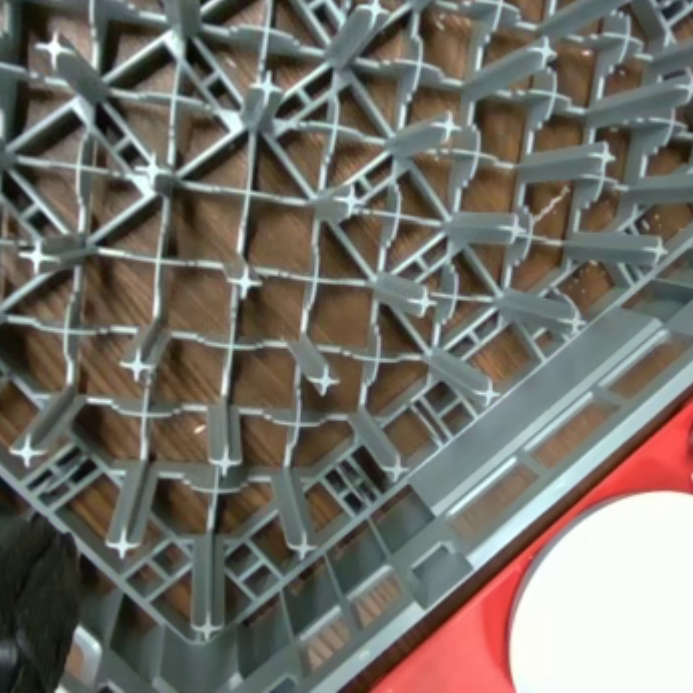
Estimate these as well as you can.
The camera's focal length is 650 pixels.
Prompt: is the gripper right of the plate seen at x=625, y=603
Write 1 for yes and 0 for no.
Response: 0

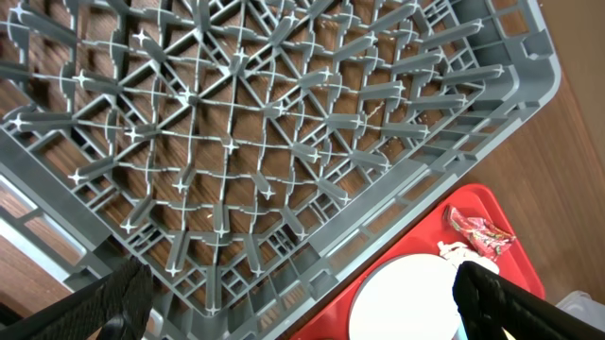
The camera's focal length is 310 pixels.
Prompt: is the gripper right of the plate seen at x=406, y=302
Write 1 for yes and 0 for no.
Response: 0

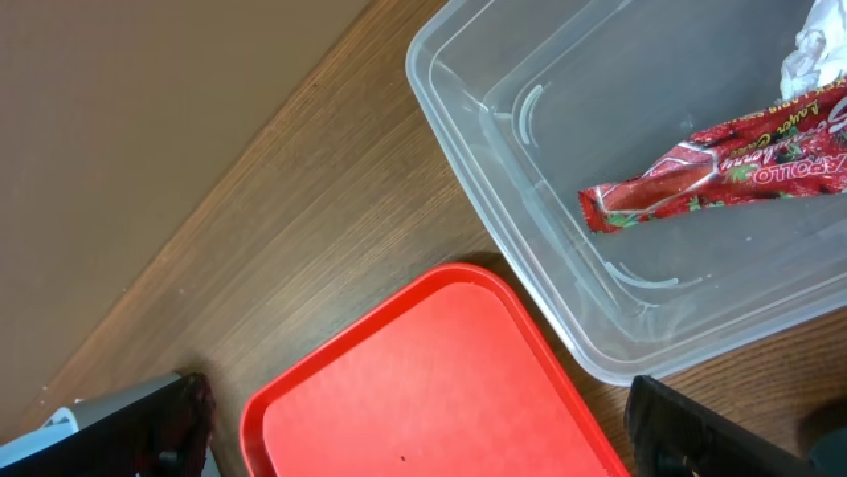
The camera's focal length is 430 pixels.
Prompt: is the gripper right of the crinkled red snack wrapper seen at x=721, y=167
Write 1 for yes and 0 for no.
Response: 0

